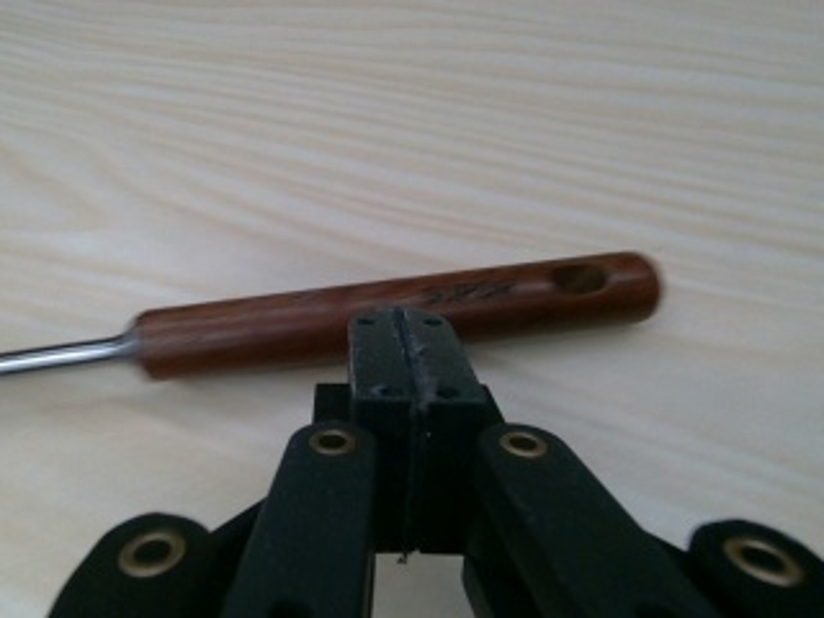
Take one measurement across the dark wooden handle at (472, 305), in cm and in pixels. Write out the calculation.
True size ≈ 12.6 cm
Edge pixels: (140, 347), (656, 283)
Size in pixels = √((656 - 140)² + (347 - 283)²) = 520 px
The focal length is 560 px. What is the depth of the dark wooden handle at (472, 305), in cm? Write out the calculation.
Depth = focal length × true size / size in pixels = 560 × 12.6 / 520 = 13.6 cm
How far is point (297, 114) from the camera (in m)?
0.19
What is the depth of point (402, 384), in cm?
7.8
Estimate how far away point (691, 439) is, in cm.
13.0
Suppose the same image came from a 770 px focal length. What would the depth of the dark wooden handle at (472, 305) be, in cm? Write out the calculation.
Depth = focal length × true size / size in pixels = 770 × 12.6 / 520 = 18.7 cm
